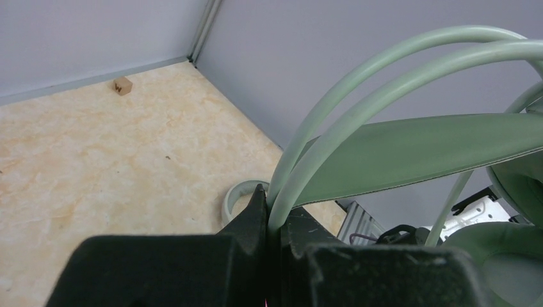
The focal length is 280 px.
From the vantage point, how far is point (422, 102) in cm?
68.6

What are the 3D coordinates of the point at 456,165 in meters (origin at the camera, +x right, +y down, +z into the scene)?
(0.067, 0.005, 0.102)

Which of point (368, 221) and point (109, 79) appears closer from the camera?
point (109, 79)

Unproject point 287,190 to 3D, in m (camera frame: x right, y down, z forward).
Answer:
(0.004, 0.013, 0.097)

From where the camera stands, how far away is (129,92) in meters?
0.692

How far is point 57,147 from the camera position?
524 millimetres

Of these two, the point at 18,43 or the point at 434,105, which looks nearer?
the point at 18,43

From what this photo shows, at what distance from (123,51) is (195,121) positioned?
0.245 metres

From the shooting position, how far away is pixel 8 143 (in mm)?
485

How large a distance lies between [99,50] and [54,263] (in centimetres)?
46.3

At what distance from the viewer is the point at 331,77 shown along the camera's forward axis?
0.760 m

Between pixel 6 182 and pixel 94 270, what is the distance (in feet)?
1.940

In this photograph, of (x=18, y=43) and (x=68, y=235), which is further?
(x=18, y=43)

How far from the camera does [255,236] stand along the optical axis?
3.08 inches

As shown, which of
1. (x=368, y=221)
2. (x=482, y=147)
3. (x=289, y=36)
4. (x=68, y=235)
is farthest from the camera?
(x=368, y=221)

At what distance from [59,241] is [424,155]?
0.545m

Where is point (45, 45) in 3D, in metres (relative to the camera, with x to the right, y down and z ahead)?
(-0.444, -0.209, 0.526)

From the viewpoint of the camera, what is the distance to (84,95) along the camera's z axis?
620 millimetres

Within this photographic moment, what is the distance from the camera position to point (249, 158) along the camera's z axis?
2.553 ft

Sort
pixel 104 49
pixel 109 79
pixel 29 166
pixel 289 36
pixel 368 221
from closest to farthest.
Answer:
pixel 29 166
pixel 104 49
pixel 109 79
pixel 289 36
pixel 368 221

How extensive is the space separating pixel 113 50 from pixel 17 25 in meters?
0.206

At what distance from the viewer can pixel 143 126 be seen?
25.74 inches
